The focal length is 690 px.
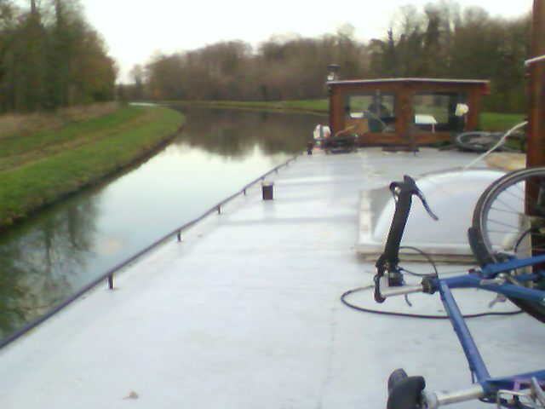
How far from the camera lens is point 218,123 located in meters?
46.3

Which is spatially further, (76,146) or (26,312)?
(76,146)

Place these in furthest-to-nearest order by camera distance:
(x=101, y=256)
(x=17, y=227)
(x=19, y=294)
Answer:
(x=17, y=227) > (x=101, y=256) > (x=19, y=294)

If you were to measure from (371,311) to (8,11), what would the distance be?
103 ft

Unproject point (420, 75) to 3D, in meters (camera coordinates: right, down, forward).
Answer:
(8.26, -7.21, 38.59)

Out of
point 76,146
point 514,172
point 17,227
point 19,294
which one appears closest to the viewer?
point 514,172

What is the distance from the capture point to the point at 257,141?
3073cm

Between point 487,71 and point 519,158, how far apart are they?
23595 millimetres

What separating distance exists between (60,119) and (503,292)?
3367 centimetres

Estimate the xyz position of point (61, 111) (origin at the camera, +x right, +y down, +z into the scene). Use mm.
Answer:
(-11019, -4875, 36094)

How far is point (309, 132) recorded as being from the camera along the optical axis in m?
35.6

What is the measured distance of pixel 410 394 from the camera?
7.34 feet

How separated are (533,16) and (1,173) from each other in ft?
50.8

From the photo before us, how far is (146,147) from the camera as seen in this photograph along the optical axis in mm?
26672

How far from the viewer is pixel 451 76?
3161 cm

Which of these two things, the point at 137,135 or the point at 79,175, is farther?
the point at 137,135

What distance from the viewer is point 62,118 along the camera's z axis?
34.8 metres

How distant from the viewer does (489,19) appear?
34.8m

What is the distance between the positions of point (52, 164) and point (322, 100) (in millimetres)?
56832

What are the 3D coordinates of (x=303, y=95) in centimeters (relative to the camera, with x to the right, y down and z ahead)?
(349, -1219, 7750)

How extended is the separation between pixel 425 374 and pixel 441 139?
10851 millimetres

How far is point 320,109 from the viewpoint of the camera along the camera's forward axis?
5931 centimetres

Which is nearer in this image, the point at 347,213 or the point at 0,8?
the point at 347,213
